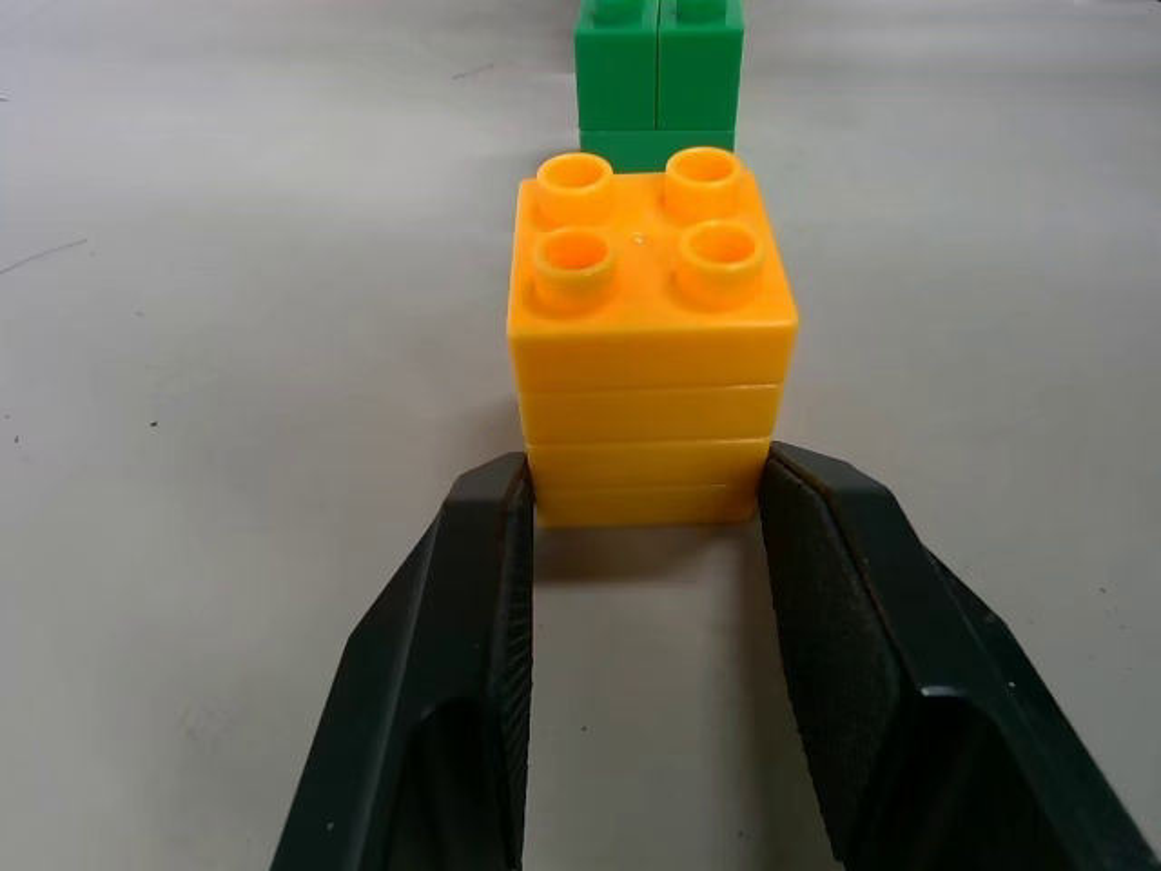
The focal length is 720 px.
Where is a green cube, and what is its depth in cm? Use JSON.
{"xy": [699, 37], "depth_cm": 13.2}
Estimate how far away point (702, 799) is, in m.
0.079
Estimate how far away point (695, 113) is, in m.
0.144
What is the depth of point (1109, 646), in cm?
8.6
